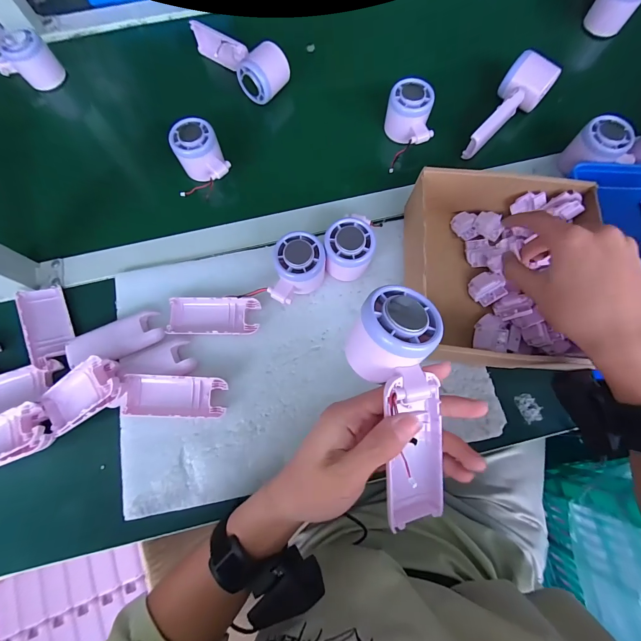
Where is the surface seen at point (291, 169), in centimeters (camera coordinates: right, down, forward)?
(-8.0, -42.3, 90.5)

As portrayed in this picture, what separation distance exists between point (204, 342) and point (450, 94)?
2.748ft

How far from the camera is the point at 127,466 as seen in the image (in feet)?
1.12

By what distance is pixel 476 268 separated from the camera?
388 mm

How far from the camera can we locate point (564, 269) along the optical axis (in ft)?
0.84

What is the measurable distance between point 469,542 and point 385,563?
14.8 cm

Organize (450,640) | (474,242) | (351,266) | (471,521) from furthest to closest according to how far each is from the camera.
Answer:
(471,521), (474,242), (351,266), (450,640)

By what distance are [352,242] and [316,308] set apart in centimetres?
8.9

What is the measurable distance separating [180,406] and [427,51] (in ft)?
2.95

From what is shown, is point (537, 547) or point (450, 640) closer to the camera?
point (450, 640)

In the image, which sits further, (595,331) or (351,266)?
(351,266)

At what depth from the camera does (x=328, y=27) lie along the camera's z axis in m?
0.75

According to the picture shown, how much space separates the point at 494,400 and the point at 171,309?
37.5cm

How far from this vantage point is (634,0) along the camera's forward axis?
0.47 metres

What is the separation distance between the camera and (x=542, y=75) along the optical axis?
43.2 centimetres

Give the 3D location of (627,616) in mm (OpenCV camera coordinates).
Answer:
(403, 389, 426)

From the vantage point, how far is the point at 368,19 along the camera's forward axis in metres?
0.73

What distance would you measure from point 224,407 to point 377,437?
203mm

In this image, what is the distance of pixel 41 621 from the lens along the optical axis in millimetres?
582

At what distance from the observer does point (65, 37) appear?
53.3cm

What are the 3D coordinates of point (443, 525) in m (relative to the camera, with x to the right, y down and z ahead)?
(0.159, 0.264, 0.418)

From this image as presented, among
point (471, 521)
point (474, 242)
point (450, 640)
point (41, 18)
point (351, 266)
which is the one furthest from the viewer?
point (41, 18)

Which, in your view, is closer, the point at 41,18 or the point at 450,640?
the point at 450,640
